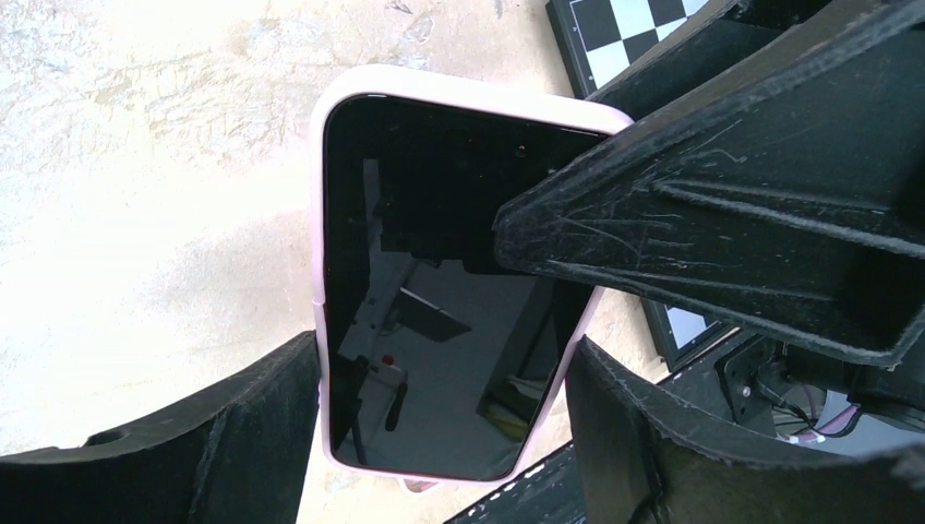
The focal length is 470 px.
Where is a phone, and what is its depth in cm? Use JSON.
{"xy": [451, 332], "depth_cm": 12.7}
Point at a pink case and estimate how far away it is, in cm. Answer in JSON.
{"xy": [393, 81], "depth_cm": 9.1}
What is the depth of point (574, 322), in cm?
12.5
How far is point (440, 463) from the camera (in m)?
0.161
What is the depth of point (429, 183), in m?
0.102
